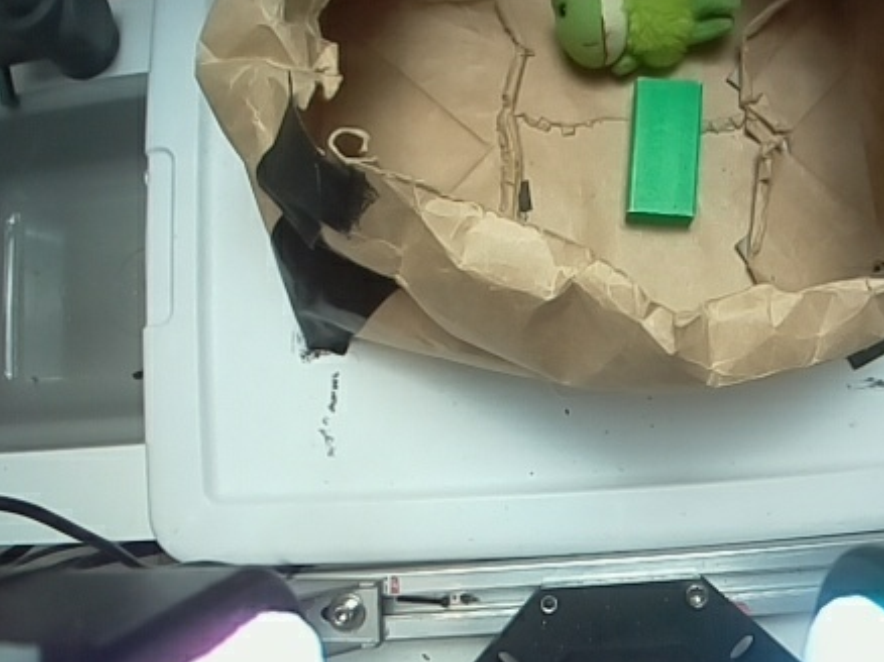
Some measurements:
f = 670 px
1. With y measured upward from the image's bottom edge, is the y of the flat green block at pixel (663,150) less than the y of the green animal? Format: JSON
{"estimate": "yes"}
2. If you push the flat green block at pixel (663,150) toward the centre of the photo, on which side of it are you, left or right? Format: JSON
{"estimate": "right"}
